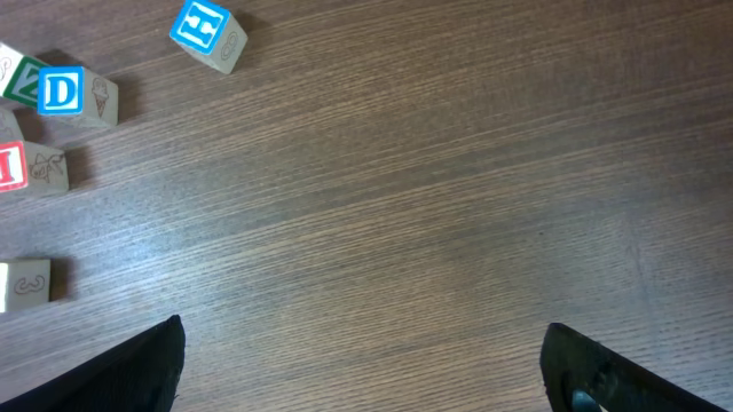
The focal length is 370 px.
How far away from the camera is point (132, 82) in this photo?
259mm

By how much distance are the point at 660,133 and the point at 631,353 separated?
140 mm

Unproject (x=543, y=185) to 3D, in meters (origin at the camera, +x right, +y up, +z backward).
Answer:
(0.116, 0.012, -0.237)

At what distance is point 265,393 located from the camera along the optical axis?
0.240 meters

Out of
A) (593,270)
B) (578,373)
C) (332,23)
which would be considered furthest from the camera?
(332,23)

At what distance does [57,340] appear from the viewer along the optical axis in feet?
0.822

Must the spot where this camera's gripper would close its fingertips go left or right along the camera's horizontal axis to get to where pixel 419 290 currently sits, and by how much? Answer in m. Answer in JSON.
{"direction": "right", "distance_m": 0.036}

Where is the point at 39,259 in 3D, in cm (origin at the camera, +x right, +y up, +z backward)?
(-22.4, -3.8, -25.5)

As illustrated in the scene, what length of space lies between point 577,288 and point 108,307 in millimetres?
309

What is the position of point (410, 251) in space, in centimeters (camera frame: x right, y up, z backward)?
(3.1, -3.0, -24.0)

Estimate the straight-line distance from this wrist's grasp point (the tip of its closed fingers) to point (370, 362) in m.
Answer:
0.157

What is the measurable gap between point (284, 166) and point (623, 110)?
0.732 feet

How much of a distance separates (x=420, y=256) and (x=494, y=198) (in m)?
0.060

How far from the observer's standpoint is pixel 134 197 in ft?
0.832

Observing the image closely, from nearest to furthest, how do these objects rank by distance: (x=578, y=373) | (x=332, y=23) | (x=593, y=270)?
1. (x=578, y=373)
2. (x=593, y=270)
3. (x=332, y=23)

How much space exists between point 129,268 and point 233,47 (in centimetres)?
16.4

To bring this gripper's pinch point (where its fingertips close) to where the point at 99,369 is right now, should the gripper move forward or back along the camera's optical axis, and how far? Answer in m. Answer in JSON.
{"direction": "back", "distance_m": 0.028}

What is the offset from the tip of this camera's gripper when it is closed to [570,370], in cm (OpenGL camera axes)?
(4.6, -0.2, 1.3)

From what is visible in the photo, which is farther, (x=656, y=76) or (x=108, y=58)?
(x=108, y=58)

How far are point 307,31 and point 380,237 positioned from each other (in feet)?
0.488

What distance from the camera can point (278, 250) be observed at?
0.245m

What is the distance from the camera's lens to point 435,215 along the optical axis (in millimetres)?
240

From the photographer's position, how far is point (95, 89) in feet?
0.780

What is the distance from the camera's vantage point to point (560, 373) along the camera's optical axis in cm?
8.6

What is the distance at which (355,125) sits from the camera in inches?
9.72

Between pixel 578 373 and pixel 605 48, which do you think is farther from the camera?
pixel 605 48

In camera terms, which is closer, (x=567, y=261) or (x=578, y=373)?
(x=578, y=373)
